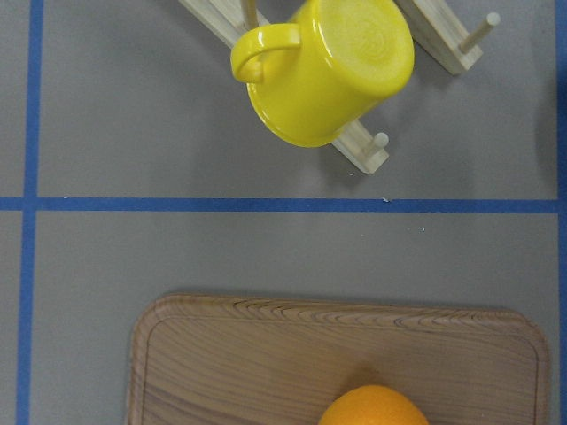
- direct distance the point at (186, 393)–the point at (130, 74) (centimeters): 23.7
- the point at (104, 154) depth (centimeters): 30.8
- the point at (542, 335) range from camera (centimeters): 29.9
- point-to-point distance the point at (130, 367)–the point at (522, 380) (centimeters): 28.1
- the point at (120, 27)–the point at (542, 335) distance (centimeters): 38.8
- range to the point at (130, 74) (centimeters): 30.9
